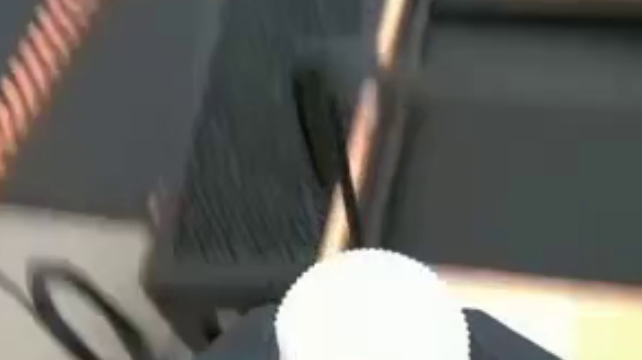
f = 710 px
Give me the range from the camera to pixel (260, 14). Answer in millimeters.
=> 960 mm
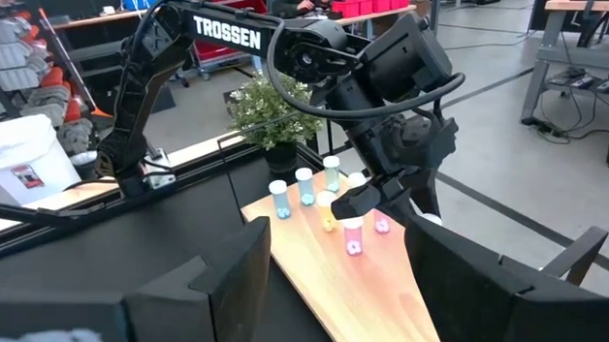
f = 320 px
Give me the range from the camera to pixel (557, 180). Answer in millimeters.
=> 1801 mm
